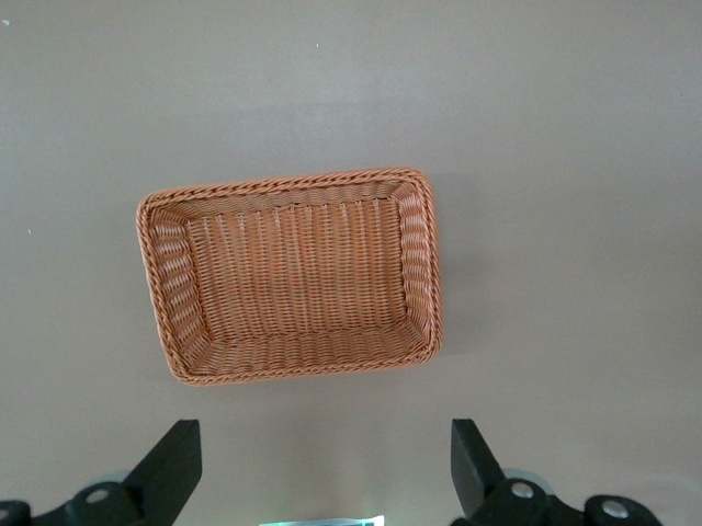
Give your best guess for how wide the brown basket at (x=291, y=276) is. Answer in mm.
241
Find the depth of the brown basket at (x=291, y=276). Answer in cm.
56
